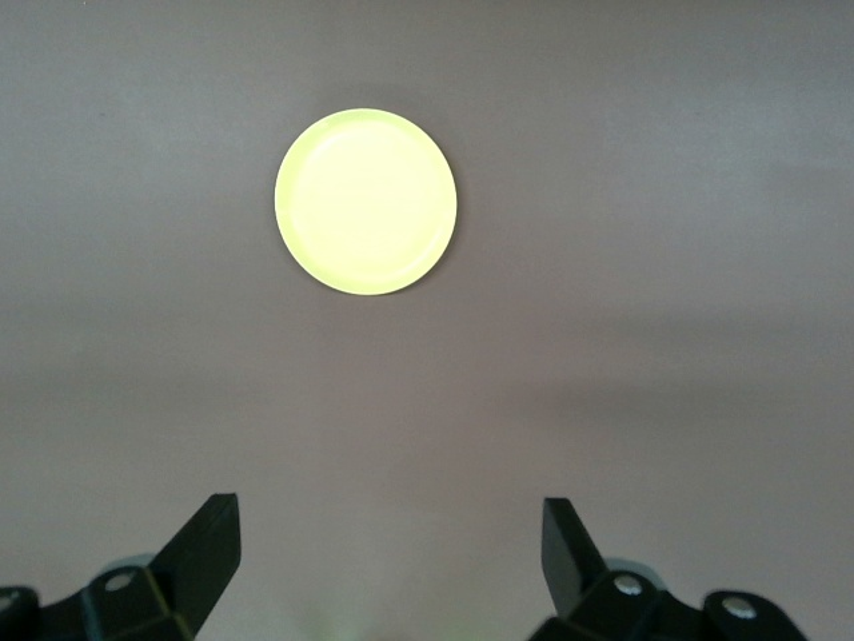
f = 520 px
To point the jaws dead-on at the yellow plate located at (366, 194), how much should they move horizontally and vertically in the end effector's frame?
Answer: Move the gripper 2.1 inches to the left and 5.9 inches up.
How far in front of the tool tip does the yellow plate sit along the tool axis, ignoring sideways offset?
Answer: About 15.5 inches.
